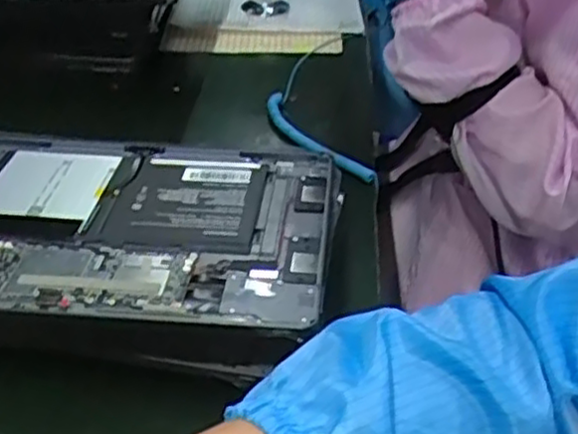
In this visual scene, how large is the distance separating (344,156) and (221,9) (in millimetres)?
380

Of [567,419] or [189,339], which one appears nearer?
[567,419]

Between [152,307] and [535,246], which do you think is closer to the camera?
[152,307]

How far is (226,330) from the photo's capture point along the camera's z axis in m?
0.36

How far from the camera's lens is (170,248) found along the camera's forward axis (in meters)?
0.42

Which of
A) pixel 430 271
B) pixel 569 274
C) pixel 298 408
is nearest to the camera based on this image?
pixel 298 408

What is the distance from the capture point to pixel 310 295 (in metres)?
0.38

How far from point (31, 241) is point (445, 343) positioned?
239mm

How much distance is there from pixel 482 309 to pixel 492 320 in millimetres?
10

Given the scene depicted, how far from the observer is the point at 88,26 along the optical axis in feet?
2.22

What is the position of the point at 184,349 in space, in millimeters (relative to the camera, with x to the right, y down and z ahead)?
(-53, 68, 374)

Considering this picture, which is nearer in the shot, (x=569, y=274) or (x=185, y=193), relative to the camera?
(x=569, y=274)

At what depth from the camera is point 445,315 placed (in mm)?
358

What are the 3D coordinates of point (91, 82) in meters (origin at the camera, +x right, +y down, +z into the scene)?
(-0.192, -0.130, 0.713)

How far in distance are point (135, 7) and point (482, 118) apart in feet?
1.09

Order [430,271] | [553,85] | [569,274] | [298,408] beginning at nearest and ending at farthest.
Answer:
[298,408], [569,274], [553,85], [430,271]

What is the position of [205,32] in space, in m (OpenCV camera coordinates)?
(-0.090, -0.199, 0.792)

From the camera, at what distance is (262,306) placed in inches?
14.61

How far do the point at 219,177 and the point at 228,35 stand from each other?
0.36 m

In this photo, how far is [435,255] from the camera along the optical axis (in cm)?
72.4

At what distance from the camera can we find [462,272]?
702mm

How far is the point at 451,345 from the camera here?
12.91 inches
